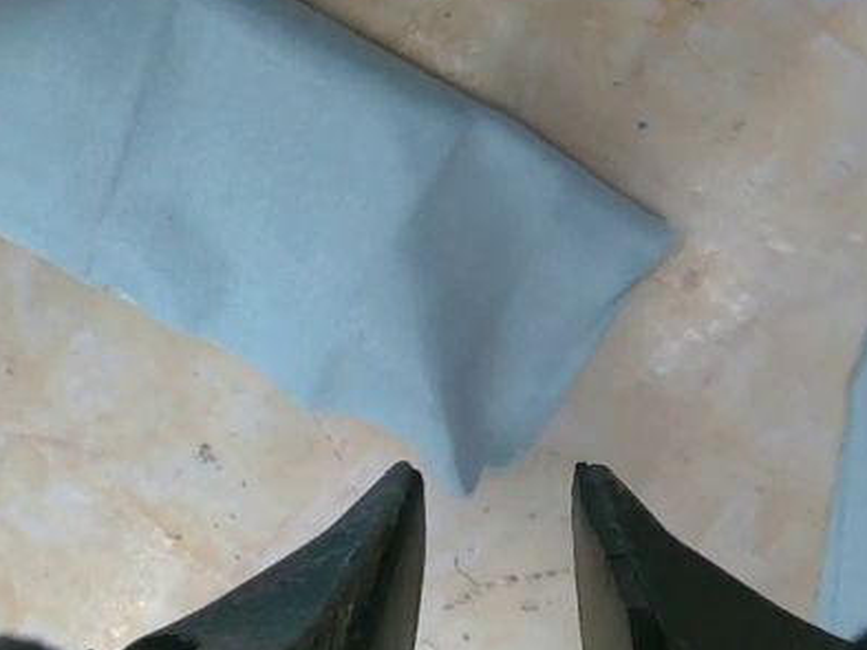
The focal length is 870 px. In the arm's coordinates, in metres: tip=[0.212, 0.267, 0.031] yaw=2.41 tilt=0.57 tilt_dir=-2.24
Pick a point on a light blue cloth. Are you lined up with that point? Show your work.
Light blue cloth: at (115, 100)
Going straight down, the gripper lands at: (508, 430)
Offset right in the image: about -0.067 m
Offset up in the image: about 0.062 m
Image right, in the arm's axes = (cos(yaw), sin(yaw)) = (cos(2.41), sin(2.41)) = (-0.744, 0.668)
Image up, in the arm's axes = (-sin(yaw), cos(yaw)) = (-0.668, -0.744)
Move = offset right * image right + offset up * image up = -0.067 * (-0.744, 0.668) + 0.062 * (-0.668, -0.744) = (0.008, -0.091) m
Target = tip + move = (0.212, 0.267) + (0.008, -0.091) = (0.220, 0.176) m
Distance to move = sqrt(0.008^2 + (-0.091)^2) = 0.091 m
Lined up (within 0.02 m)? 0.091 >= 0.02, so no
